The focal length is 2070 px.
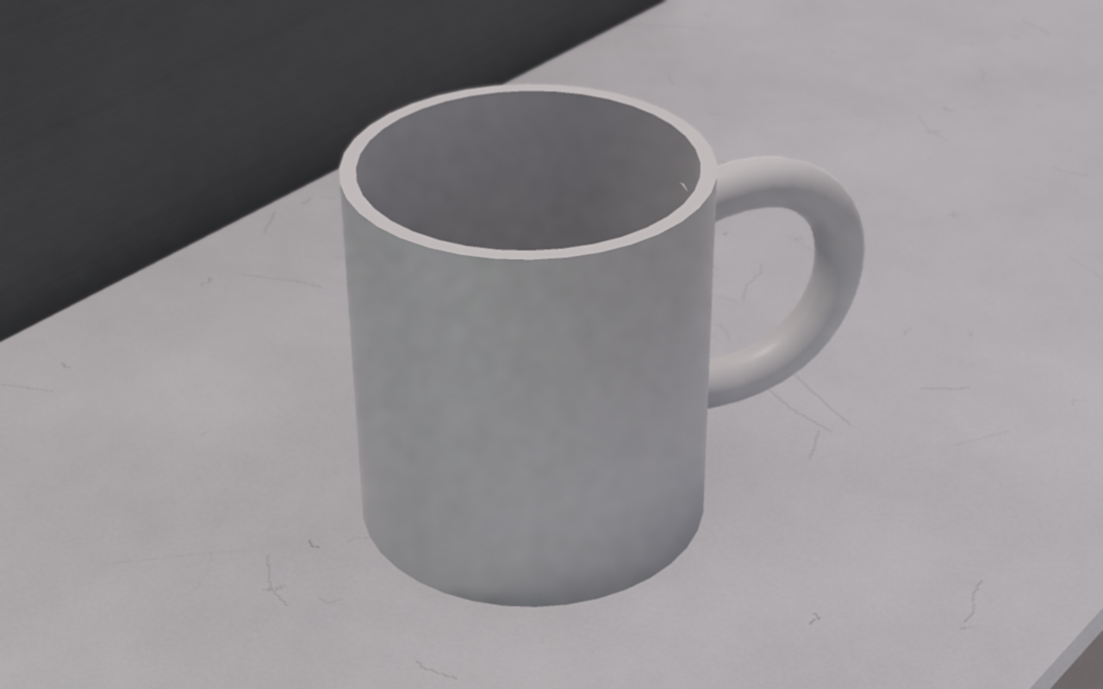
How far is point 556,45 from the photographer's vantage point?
595 mm

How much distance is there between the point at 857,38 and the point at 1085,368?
0.589 ft

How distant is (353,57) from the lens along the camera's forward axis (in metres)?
0.53

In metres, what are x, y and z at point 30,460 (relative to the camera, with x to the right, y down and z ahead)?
(-0.108, 0.024, 0.430)

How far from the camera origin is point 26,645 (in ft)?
1.25

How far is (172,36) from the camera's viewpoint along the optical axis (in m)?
0.48

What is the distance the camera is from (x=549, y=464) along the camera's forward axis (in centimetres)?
37.2

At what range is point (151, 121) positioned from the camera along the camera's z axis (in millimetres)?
482

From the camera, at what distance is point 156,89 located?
0.48 m

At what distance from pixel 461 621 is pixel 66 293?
0.486ft

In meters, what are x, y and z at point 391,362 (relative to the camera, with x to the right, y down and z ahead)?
(-0.029, 0.003, 0.372)

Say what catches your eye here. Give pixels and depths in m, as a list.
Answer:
- mug (556,354): 0.360 m

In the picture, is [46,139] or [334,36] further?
[334,36]

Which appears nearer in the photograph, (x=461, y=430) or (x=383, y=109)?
(x=461, y=430)

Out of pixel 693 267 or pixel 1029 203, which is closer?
pixel 693 267

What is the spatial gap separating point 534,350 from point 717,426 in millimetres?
90

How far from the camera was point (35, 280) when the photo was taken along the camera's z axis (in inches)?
18.55

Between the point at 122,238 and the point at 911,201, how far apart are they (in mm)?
195
